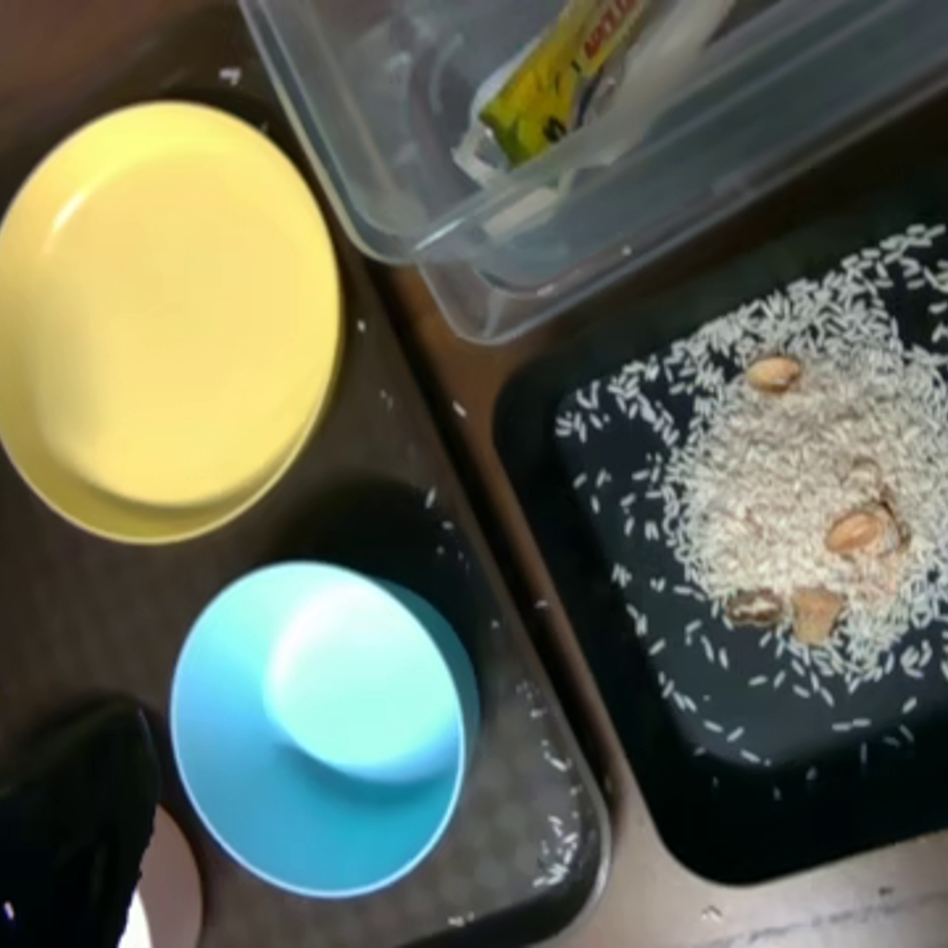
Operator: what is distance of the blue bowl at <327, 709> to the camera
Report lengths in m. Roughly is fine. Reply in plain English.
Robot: Measured from the camera, the blue bowl at <327, 709> is 0.35 metres away.
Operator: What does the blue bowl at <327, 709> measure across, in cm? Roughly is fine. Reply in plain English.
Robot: The width of the blue bowl at <327, 709> is 12 centimetres.
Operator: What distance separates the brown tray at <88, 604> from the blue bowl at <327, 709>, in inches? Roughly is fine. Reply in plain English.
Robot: The blue bowl at <327, 709> lies at a distance from the brown tray at <88, 604> of about 5 inches.
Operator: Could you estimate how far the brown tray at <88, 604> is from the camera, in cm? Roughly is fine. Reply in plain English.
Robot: Along the camera's viewing axis, the brown tray at <88, 604> is 39 centimetres out.
